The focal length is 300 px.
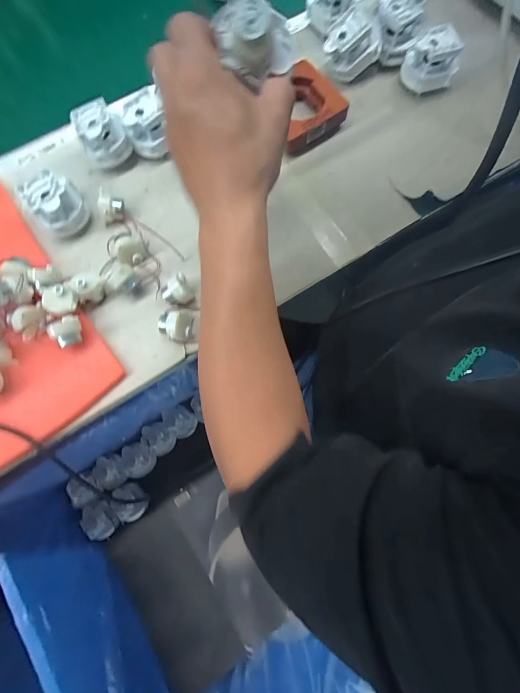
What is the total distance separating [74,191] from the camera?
1.188 ft

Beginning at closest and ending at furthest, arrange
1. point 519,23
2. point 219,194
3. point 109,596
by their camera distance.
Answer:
1. point 219,194
2. point 519,23
3. point 109,596

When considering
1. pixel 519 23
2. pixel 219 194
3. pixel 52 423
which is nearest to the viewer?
pixel 219 194

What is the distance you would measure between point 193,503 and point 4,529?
32.0 centimetres

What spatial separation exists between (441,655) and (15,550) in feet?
2.00

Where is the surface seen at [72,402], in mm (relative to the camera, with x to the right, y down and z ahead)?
(-197, 59, 313)

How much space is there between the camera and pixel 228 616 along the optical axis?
0.60 meters

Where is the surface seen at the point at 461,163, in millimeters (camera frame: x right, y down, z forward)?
(267, -243, 396)

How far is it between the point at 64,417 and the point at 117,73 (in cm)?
69.6

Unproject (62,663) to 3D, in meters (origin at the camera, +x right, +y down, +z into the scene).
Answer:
(-0.278, 0.446, 0.419)

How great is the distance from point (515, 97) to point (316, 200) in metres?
0.21

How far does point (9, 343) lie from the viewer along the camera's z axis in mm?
317

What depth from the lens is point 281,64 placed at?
229 mm

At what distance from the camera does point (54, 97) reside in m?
0.67

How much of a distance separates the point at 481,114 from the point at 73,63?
0.74 meters

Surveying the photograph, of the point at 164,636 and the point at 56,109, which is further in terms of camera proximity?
the point at 56,109

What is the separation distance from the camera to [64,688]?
405 millimetres

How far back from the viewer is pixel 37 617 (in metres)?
0.43

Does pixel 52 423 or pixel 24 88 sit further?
pixel 24 88

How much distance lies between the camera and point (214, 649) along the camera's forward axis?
0.57 m

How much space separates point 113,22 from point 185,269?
1.659 feet

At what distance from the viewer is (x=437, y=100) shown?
0.41 meters

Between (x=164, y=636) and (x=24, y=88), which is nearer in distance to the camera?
(x=164, y=636)
